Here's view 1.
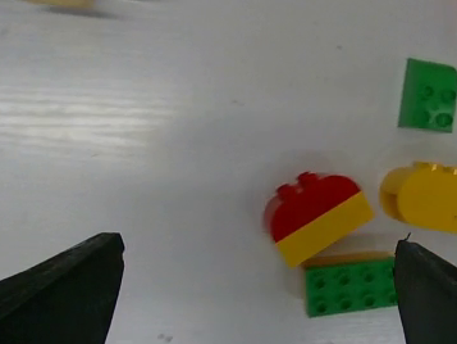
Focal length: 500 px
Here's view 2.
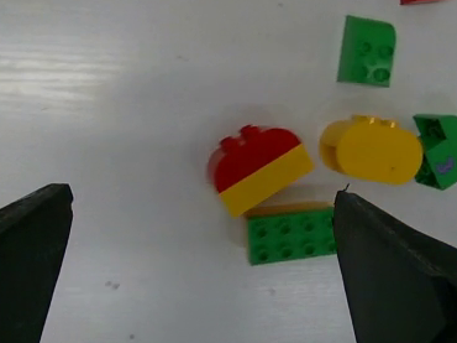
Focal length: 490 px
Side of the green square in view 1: right.
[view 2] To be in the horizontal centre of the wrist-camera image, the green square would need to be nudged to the left.
